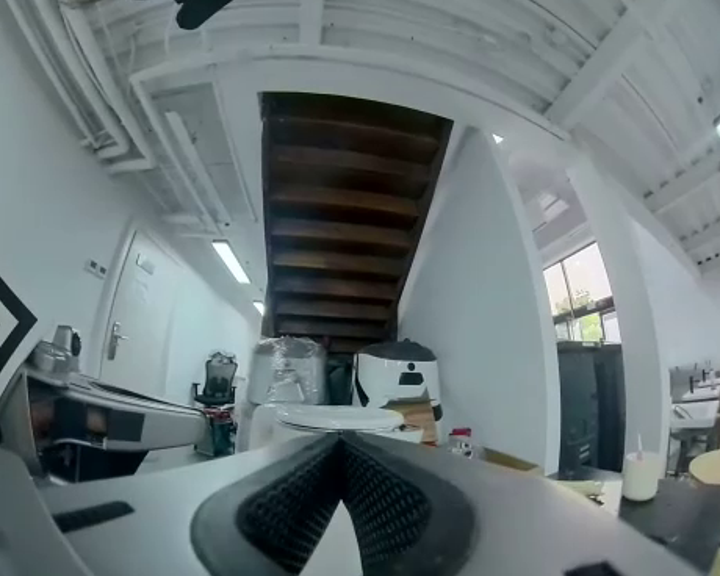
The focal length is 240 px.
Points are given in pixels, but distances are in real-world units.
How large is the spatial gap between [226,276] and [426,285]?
3249 millimetres

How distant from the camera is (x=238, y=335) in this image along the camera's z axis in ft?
14.501

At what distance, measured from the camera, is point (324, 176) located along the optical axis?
5.699 ft

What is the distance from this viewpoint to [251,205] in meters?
2.171

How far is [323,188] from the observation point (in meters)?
1.806

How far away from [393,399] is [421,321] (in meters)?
1.035

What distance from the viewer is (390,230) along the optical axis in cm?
205.4

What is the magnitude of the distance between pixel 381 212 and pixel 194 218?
1.962 metres

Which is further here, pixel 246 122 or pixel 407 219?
pixel 407 219

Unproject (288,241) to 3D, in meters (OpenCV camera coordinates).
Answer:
(-0.616, -0.414, 2.021)

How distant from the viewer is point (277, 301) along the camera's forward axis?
2388mm

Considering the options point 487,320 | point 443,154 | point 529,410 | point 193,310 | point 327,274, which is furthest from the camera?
point 193,310

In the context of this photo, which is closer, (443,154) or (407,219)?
(443,154)

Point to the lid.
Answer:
(324,421)

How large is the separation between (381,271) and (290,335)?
1.249 meters

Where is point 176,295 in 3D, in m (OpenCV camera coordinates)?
(-2.298, 0.023, 2.486)

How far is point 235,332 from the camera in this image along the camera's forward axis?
435.7 cm

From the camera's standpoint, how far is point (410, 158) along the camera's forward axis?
1740 millimetres
